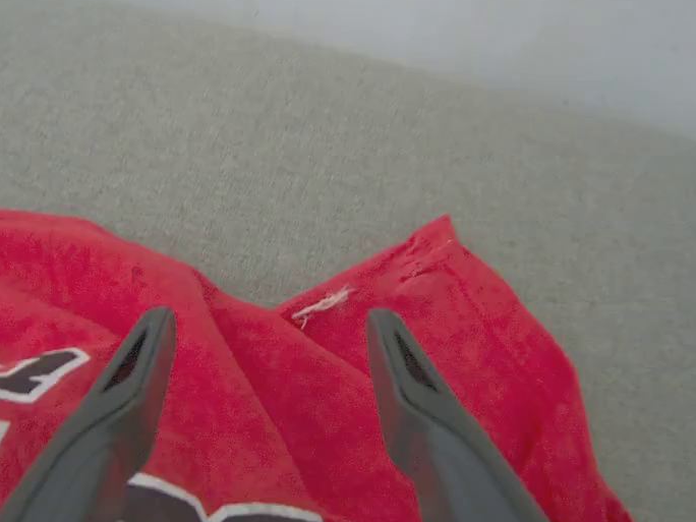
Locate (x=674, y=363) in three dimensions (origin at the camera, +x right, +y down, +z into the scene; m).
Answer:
(0.143, 0.046, 0.243)

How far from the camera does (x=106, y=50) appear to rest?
277mm

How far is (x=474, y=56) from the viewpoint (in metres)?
0.43

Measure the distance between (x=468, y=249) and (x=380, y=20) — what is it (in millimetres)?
251

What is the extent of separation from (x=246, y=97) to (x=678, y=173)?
0.846 ft

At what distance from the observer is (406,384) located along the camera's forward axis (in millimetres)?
88

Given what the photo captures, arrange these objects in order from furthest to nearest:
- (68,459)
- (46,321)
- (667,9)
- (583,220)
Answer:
1. (667,9)
2. (583,220)
3. (46,321)
4. (68,459)

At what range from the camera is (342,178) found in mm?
254

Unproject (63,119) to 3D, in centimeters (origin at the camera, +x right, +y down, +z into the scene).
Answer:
(-14.4, -7.2, 23.6)

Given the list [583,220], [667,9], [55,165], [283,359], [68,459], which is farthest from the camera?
[667,9]

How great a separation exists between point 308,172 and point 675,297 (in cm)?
18.7

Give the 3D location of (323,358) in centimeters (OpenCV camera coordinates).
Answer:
(-0.9, 3.5, 18.0)

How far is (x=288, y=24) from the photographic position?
16.60 inches

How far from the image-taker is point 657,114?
0.45m

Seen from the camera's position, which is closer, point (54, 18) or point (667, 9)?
point (54, 18)

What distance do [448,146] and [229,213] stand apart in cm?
13.2

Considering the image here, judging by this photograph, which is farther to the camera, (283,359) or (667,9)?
(667,9)

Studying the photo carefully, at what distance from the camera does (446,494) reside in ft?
0.24

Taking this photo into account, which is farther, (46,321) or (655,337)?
(655,337)

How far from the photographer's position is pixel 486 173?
0.925 ft

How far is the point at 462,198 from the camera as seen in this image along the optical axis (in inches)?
10.47

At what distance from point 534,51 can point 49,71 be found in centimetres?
35.3
